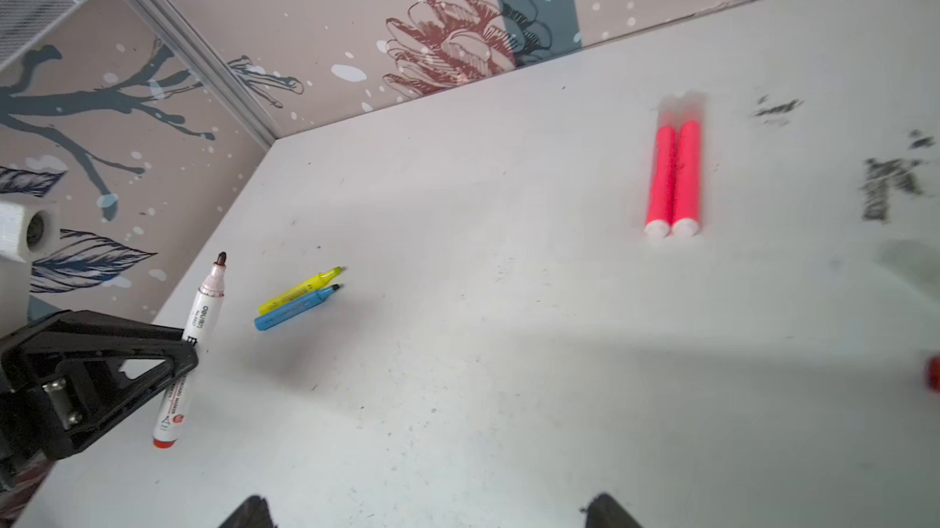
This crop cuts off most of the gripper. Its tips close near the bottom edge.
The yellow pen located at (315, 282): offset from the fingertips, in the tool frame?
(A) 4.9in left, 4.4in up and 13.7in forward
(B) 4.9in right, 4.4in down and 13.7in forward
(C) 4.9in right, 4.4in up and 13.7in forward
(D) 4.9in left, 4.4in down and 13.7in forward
D
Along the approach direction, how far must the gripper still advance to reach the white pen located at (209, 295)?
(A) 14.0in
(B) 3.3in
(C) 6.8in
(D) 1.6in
C
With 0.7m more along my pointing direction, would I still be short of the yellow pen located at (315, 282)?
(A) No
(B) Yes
A
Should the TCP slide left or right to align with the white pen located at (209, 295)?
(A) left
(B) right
A
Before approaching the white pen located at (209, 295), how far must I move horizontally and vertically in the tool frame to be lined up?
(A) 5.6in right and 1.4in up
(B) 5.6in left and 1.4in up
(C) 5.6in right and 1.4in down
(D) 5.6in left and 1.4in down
D
